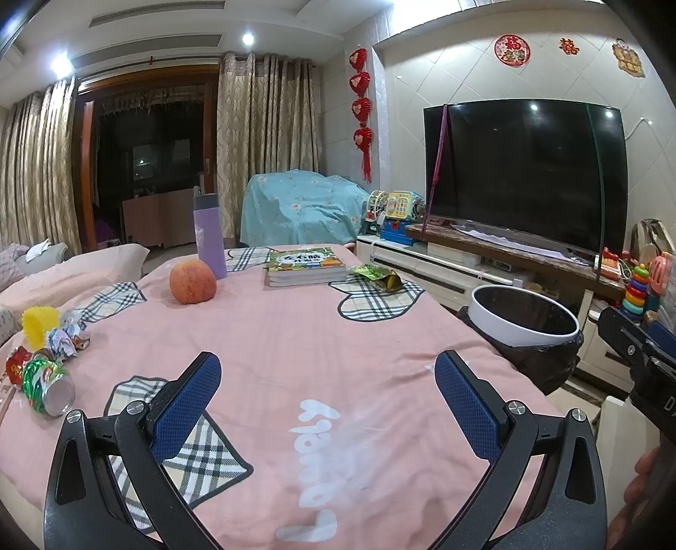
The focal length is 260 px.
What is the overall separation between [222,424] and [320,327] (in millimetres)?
201

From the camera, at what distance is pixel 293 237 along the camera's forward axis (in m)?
1.740

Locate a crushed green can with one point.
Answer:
(47, 385)

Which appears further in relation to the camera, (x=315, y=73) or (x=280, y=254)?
(x=315, y=73)

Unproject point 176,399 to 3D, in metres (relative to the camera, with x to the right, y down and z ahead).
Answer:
(-0.049, 0.040, 0.069)

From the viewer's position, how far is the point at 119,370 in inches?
9.61

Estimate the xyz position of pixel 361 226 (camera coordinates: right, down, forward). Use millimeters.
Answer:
(279, -391, 1949)

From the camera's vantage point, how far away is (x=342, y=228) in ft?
6.132

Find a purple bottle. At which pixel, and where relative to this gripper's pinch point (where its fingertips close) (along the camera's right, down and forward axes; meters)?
(209, 237), offset (-0.253, -0.124, 0.399)

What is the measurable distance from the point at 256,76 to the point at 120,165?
2256mm

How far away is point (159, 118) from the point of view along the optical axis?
8.231 ft

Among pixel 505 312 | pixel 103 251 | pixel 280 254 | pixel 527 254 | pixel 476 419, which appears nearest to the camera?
pixel 476 419

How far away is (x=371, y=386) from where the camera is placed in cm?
24.9

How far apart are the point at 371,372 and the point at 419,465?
126 mm

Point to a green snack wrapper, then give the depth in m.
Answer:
(378, 275), 0.483 m

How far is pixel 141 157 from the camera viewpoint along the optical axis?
2675 millimetres

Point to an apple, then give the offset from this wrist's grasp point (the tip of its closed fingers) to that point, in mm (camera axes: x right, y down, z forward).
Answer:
(193, 281), offset (-240, -28, 305)

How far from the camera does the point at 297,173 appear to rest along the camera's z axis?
7.681ft

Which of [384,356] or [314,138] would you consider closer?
[384,356]

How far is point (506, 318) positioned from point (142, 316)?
0.679 meters

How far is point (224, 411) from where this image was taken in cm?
21.2
